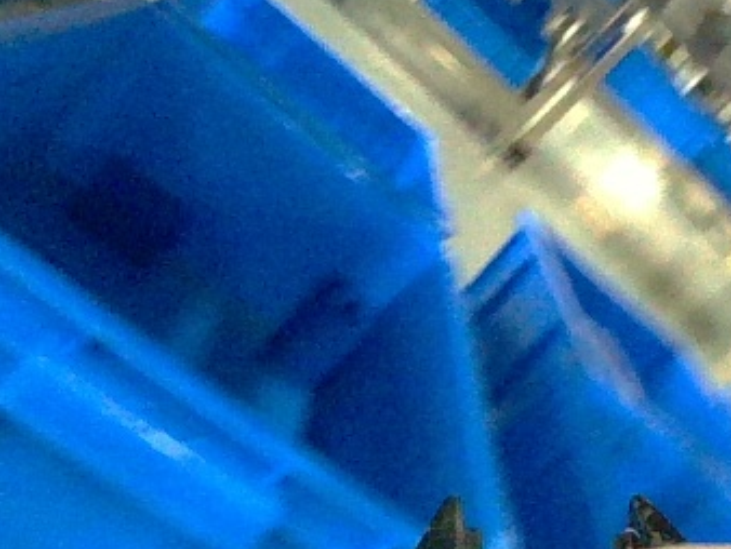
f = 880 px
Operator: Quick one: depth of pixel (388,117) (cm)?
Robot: 107.4 cm
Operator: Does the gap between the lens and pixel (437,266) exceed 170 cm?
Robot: no
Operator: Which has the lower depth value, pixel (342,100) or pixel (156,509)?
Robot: pixel (156,509)
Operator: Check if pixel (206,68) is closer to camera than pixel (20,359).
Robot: no
